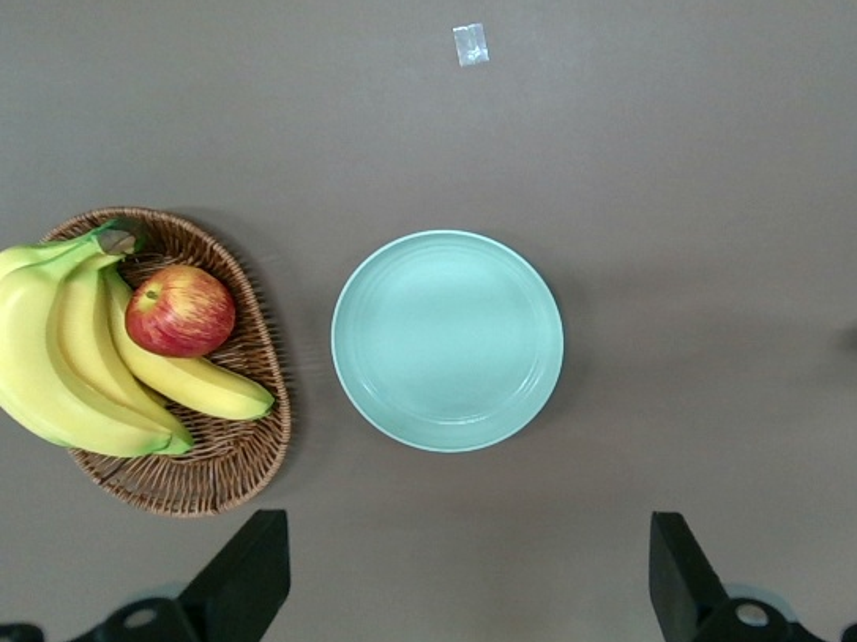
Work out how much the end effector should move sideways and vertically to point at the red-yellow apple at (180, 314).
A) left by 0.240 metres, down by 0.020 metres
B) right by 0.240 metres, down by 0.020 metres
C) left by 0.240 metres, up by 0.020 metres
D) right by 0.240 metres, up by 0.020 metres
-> C
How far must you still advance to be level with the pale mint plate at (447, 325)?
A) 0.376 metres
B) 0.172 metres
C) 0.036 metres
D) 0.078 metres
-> A
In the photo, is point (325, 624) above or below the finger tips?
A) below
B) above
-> A
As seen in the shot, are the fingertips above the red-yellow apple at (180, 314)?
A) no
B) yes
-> A
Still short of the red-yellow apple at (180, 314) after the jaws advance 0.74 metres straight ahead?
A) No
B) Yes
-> A
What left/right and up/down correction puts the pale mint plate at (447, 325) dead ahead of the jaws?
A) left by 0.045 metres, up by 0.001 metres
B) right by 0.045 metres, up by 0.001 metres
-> A
